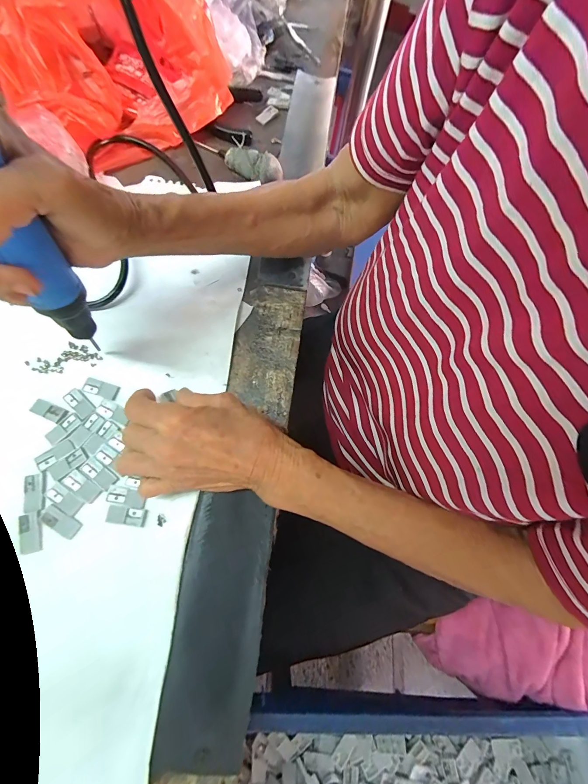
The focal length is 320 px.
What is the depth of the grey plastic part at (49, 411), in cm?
26.4
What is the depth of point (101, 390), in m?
0.269
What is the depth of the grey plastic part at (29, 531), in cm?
23.4
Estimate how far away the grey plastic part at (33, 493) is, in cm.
24.2
